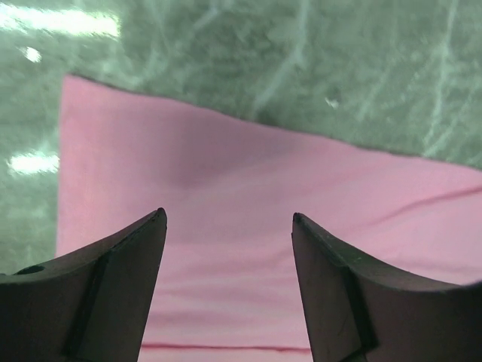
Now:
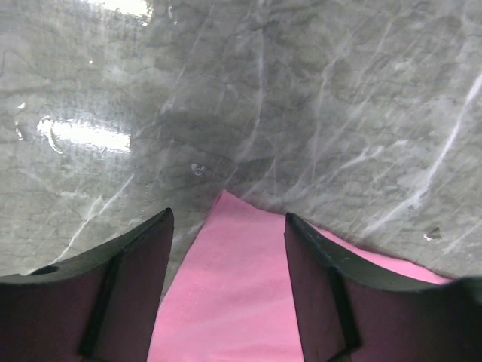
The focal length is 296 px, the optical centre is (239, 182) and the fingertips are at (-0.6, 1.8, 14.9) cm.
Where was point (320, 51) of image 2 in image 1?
out of view
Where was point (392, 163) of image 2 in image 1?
[251, 13]
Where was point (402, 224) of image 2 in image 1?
[296, 90]
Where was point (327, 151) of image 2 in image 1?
[170, 11]
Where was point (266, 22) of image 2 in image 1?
out of view
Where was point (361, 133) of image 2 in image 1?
out of view
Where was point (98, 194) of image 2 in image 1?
out of view
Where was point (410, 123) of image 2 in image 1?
out of view
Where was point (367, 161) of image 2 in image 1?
[222, 14]
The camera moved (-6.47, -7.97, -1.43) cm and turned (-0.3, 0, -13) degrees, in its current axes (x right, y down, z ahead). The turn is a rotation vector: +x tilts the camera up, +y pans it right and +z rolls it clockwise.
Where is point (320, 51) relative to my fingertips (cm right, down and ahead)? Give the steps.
In image 1: out of view, so can't triangulate
Depth: about 14.1 cm
Right of the camera = (x - centre x) * depth / focal length = (320 - 239) * 14.1 / 296 = 3.9 cm
Down from the camera = (y - centre y) * depth / focal length = (51 - 182) * 14.1 / 296 = -6.2 cm
Offset = (right, down, depth) - fingertips = (3.9, -6.2, 14.1) - (-0.6, 1.8, 14.9) = (4.5, -8.0, -0.8) cm
Would closing now pinch that exact spot? no
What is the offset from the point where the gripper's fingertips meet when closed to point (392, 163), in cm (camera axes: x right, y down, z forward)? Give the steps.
In image 1: (251, 13)
Lens distortion: small
Without the rotation = (251, 13) rotated by (0.3, 0, 13) degrees = (289, 18)
Disparity in y = 18 - 163 = -145 px
Pixels from centre = 18 - 182 = -164 px
Depth = (focal length * move down - pixels from centre * move ahead) / disparity = (296 * (-7.97) - (-164) * (-1.43)) / (-145) = (-2359.12 - 234.52) / (-145) = -2593.64 / (-145) = 17.9 cm
Right of the camera = (x - centre x) * depth / focal length = (392 - 239) * 17.9 / 296 = 9.3 cm
Down from the camera = (y - centre y) * depth / focal length = (163 - 182) * 17.9 / 296 = -1.1 cm
Offset = (right, down, depth) - fingertips = (9.3, -1.1, 17.9) - (-0.6, 1.8, 14.9) = (9.9, -2.9, 3.0) cm
Would closing now pinch that exact spot? no
